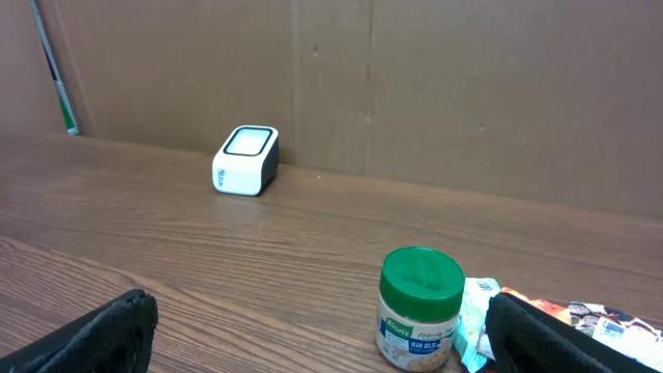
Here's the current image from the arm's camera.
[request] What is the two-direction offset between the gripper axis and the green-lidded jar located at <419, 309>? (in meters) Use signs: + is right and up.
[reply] +0.07, -0.11
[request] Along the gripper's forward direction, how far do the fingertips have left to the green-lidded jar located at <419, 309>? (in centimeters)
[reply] 12
